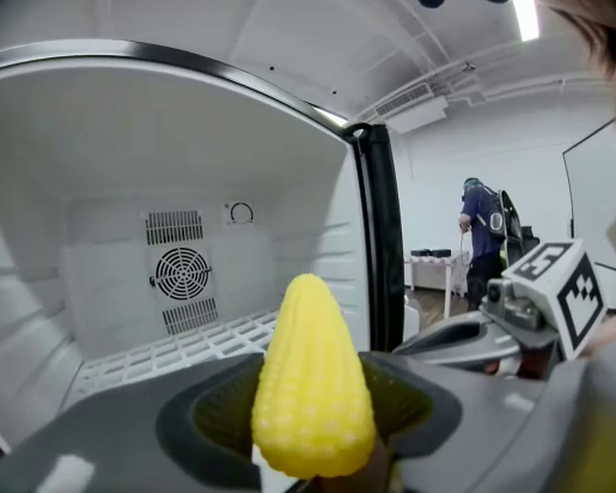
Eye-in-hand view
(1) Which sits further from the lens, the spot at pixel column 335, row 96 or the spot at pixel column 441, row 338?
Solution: From the camera's viewpoint, the farther of the spot at pixel column 441, row 338 and the spot at pixel column 335, row 96 is the spot at pixel column 335, row 96.
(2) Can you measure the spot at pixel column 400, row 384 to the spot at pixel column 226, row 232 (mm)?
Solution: The actual distance between the spot at pixel column 400, row 384 and the spot at pixel column 226, row 232 is close to 331 millimeters.
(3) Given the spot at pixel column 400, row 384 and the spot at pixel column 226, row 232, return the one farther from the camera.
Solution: Of the spot at pixel column 400, row 384 and the spot at pixel column 226, row 232, the camera is farther from the spot at pixel column 226, row 232.
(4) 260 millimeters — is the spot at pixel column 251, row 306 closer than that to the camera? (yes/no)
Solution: No
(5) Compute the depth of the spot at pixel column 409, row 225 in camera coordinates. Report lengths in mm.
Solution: The spot at pixel column 409, row 225 has a depth from the camera of 3337 millimeters.
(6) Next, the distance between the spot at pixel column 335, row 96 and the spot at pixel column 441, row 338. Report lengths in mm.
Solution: Going straight from the spot at pixel column 335, row 96 to the spot at pixel column 441, row 338 covers 3644 millimeters.
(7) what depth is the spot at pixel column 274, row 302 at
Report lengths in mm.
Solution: The distance between the lens and the spot at pixel column 274, row 302 is 377 millimeters.
